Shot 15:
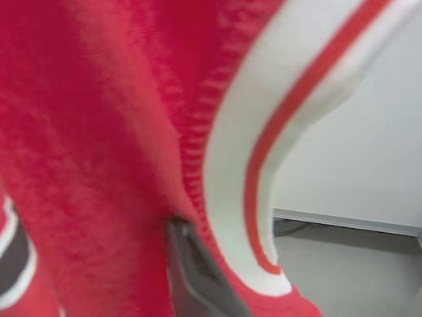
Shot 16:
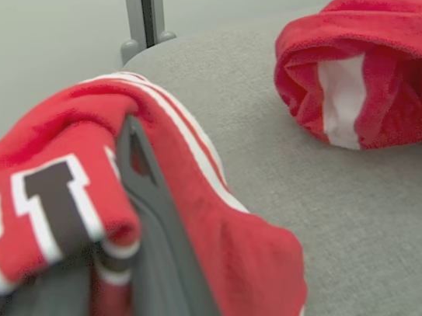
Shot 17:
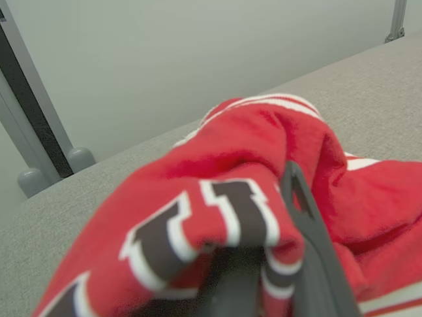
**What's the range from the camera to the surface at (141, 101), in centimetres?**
65.0 centimeters

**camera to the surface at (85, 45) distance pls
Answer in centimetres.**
55.7 centimeters

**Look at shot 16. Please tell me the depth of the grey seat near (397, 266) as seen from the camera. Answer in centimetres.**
23.9 centimeters

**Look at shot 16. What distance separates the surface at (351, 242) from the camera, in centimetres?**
25.0 centimeters

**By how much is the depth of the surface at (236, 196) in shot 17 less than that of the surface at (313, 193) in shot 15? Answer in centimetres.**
67.1 centimeters

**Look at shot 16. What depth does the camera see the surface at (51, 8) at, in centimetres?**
62.6 centimeters

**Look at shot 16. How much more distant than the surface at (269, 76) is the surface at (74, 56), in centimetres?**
32.2 centimeters

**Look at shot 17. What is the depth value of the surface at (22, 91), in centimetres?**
54.8 centimeters

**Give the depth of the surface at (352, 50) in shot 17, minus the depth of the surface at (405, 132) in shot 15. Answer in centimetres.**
25.5 centimeters

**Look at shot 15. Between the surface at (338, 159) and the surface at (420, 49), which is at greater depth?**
the surface at (338, 159)

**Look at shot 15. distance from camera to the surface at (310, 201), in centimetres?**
75.4 centimeters

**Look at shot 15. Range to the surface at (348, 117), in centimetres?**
66.7 centimeters

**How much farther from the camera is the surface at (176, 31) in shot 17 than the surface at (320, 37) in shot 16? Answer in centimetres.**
39.7 centimeters

